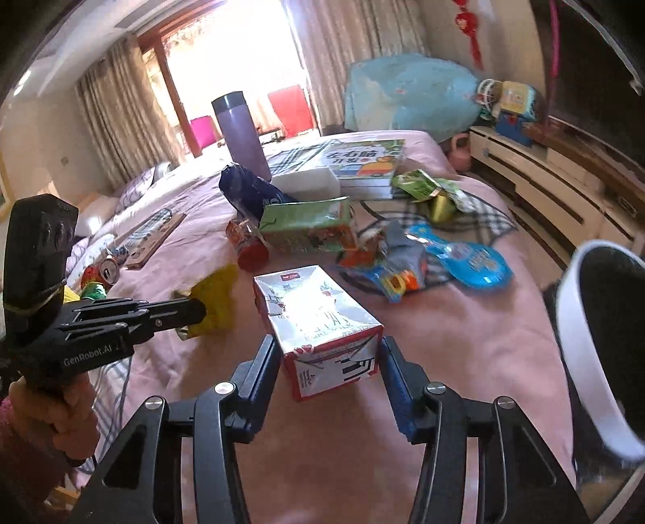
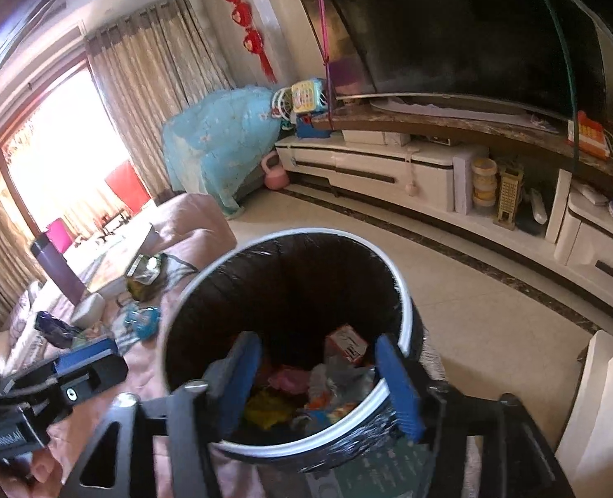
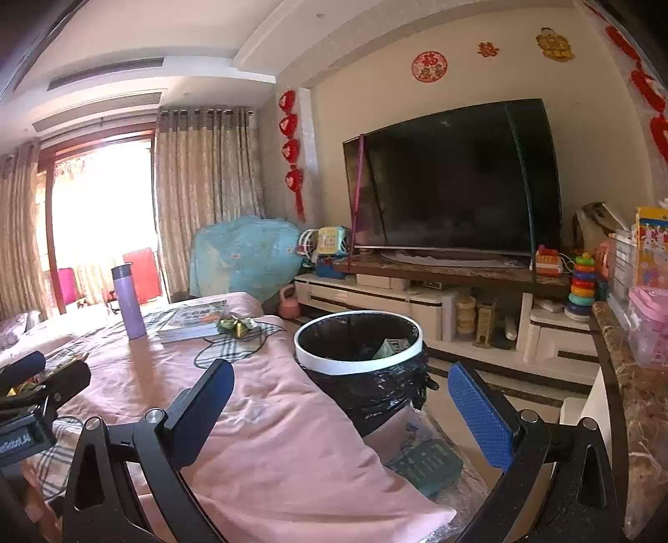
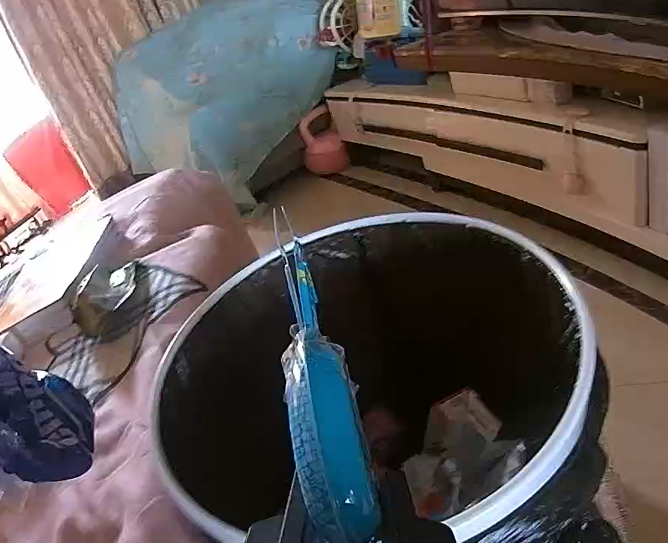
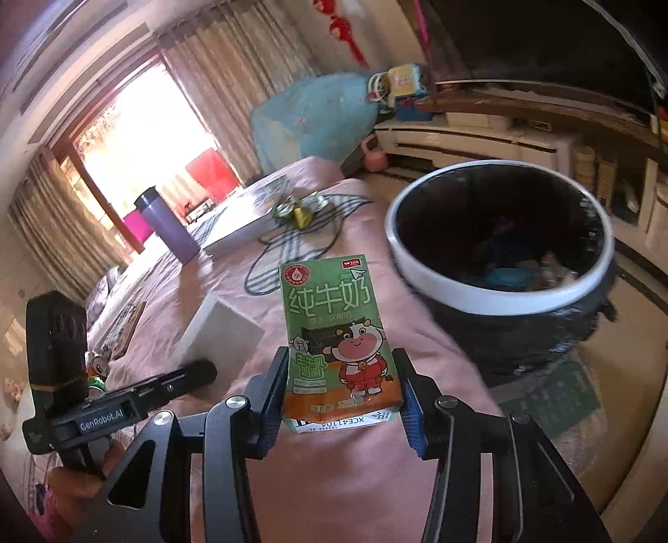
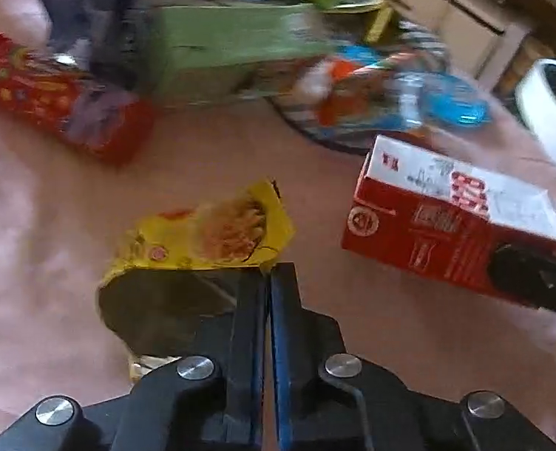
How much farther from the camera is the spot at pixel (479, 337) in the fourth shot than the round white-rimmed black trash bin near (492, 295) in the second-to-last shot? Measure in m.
0.138

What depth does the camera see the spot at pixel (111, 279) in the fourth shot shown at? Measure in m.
0.373

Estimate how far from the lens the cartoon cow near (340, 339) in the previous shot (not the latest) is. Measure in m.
0.109

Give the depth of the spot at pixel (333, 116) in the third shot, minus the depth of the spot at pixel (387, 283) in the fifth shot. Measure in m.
1.486

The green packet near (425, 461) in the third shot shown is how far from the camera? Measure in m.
0.371

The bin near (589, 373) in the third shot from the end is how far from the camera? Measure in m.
0.146

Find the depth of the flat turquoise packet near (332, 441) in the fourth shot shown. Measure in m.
0.094

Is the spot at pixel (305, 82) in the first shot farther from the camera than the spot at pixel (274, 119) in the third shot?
Nope.

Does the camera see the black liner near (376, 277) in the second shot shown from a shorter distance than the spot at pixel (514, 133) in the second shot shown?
Yep.

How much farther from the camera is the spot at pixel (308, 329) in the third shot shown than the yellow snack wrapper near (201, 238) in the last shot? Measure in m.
0.317

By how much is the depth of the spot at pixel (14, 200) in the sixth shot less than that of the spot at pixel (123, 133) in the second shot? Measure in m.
1.504

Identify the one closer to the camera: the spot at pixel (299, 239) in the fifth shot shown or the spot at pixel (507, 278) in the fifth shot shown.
spot at pixel (507, 278) in the fifth shot shown

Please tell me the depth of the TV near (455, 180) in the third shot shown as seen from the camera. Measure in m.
1.081

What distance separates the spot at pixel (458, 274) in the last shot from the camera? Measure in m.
0.166

